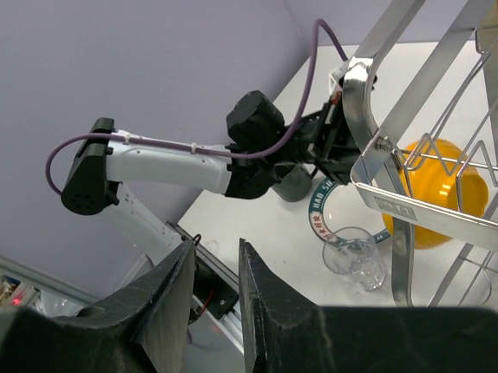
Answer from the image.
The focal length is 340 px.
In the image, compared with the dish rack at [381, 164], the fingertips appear lower.
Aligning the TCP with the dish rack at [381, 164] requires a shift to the right.
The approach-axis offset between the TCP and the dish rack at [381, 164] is 12cm.
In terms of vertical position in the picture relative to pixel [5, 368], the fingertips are further up.
